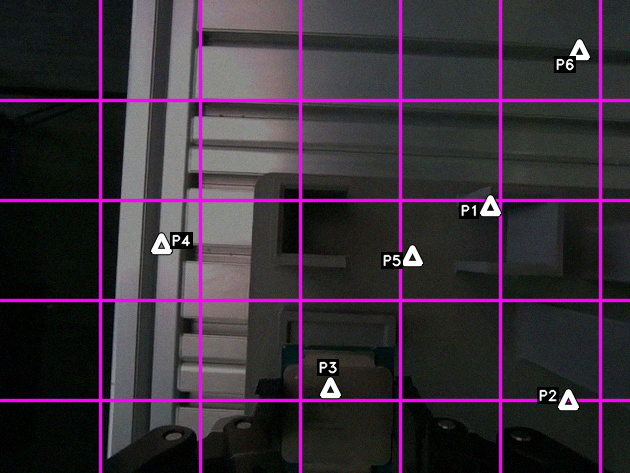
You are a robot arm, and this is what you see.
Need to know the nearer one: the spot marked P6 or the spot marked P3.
the spot marked P3

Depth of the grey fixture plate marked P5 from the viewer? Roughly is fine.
8 inches

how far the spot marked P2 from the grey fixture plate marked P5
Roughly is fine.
4 inches

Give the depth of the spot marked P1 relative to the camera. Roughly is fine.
8 inches

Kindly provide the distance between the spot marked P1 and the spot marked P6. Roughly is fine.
4 inches

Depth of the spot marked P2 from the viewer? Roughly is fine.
8 inches

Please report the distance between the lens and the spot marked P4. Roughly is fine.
8 inches

